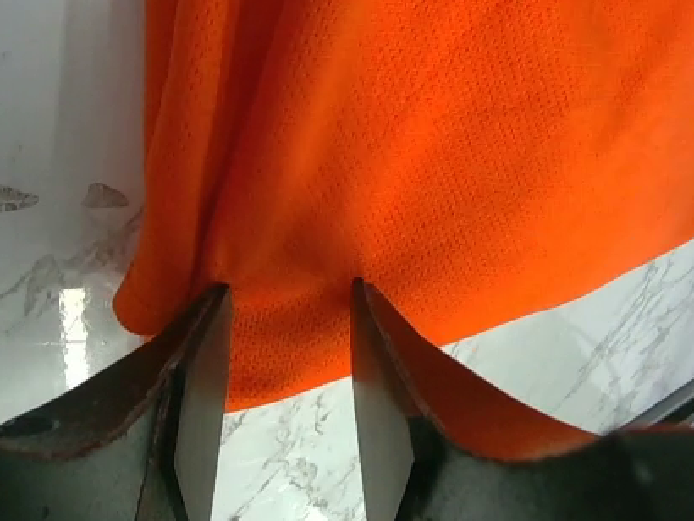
camera-to-point (442,7) distance: 132mm
point (368,398) camera range: 113mm
closer one (point (652,224), point (87,68)): Point (87,68)
less depth (point (43,188) vs point (628,203)): Point (43,188)
depth at point (220,83): 117mm
3D distance between point (220,83) and point (442,7): 49mm
distance point (87,68) to point (652,224): 206mm
